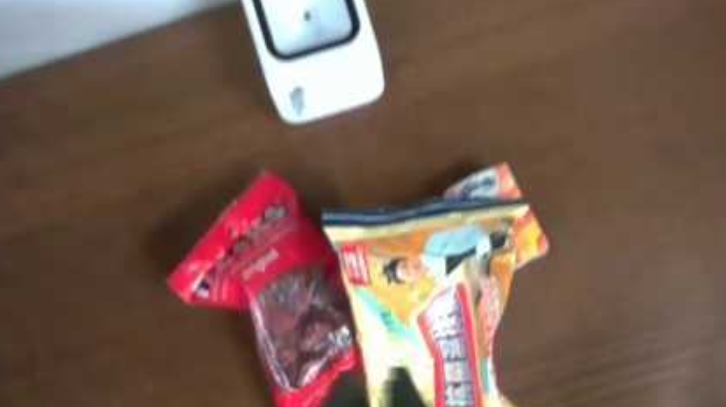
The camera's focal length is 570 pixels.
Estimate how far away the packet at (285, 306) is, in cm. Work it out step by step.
Physical span ≈ 14.0 cm
Edge pixels: (217, 221), (339, 374)
Span in the image = √((339 − 217)² + (374 − 221)²) = 196 px
Depth = focal length × physical span / span in the image = 570 × 14.0 / 196 = 40.7 cm
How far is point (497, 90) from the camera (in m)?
0.489
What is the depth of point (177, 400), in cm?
42.9
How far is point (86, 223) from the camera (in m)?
0.472
